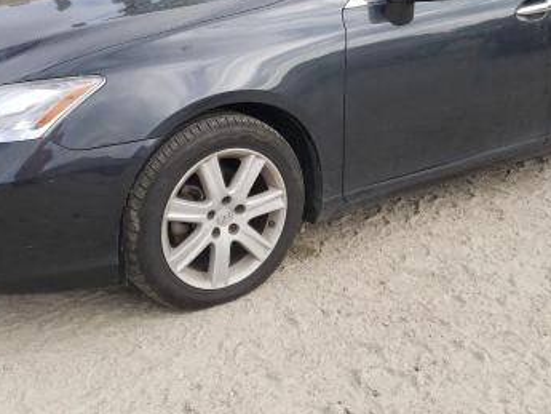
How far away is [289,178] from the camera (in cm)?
299

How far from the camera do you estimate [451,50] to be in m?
3.21

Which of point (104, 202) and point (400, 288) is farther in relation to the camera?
point (400, 288)

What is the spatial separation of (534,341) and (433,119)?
38.8 inches

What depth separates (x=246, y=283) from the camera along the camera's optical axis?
3035 mm

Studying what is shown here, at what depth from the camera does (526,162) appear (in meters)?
4.38

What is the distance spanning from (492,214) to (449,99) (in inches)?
28.0

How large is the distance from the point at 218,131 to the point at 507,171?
2.06 metres

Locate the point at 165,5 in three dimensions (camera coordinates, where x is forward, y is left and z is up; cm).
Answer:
(293, 40, 74)

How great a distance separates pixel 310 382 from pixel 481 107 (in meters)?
1.49

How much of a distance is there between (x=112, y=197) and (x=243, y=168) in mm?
502

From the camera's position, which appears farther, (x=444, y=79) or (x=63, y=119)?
(x=444, y=79)

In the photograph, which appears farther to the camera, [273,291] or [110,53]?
[273,291]

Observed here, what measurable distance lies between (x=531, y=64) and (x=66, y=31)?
1.98 meters

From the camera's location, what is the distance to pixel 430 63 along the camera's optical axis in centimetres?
317

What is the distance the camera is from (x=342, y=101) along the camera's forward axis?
3003mm

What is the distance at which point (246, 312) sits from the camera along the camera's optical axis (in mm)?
2985

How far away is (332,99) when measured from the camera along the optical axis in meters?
2.98

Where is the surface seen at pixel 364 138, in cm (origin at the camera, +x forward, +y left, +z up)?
(312, -35, 27)

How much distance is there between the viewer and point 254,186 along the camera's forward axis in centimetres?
300

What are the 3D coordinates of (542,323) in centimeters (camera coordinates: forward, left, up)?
(288, -95, -42)
